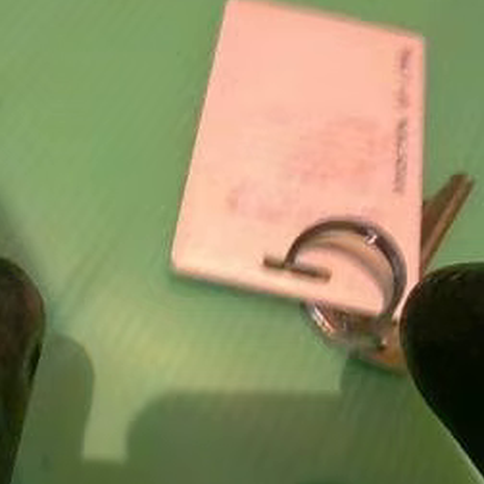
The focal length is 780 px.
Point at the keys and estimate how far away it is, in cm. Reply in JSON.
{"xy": [387, 277], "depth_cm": 15.1}
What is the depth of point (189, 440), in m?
0.135
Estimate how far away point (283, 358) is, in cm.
14.5
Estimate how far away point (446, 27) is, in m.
0.193
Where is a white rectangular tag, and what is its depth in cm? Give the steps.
Pixel: (310, 164)
Endpoints: (198, 131), (422, 179)
Span in pixels = √((422 − 198)² + (179 − 131)²) = 229 px
Real span ≈ 4.9 cm
Distance = focal length × real span / span in pixels = 780 × 4.9 / 229 = 16.7 cm
